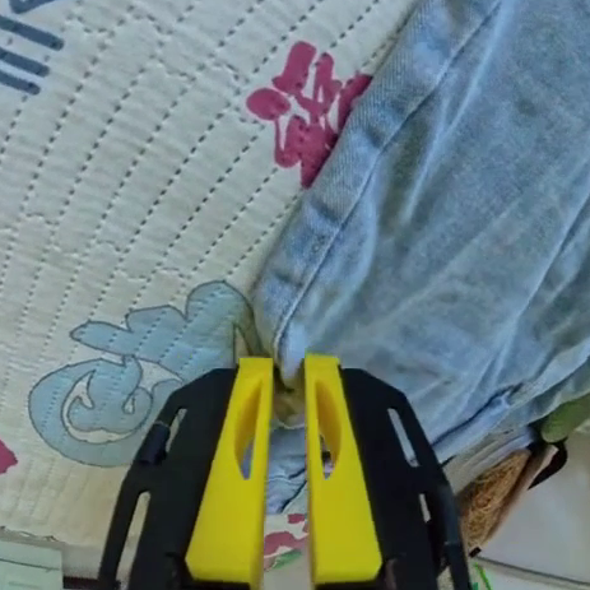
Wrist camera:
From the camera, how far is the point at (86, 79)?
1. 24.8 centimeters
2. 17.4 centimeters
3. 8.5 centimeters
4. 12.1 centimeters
3
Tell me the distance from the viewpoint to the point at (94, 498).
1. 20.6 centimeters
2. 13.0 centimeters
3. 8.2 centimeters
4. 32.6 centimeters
1
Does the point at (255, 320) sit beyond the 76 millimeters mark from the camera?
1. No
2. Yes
2
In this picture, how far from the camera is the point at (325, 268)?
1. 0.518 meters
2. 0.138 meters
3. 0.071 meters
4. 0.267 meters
2
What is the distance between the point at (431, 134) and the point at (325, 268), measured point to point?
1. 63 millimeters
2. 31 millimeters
1
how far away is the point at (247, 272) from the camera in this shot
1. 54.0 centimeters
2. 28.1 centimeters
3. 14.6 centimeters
3
